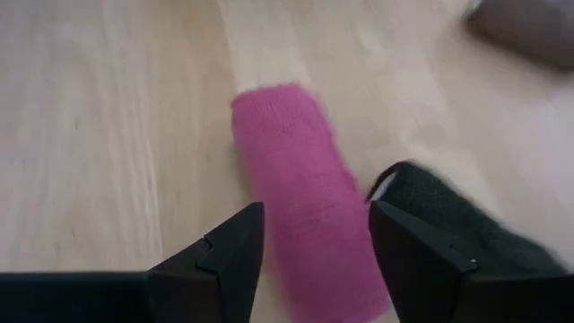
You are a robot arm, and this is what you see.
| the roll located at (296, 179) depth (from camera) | 12.2 centimetres. |
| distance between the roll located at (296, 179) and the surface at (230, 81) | 8.4 centimetres. |
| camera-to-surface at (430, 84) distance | 20.7 centimetres. |
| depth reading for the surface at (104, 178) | 13.6 centimetres. |
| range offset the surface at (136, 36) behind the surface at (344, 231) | 5.6 centimetres. |
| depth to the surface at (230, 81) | 17.2 centimetres. |
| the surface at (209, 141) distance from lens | 15.4 centimetres. |
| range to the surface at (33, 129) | 13.8 centimetres. |
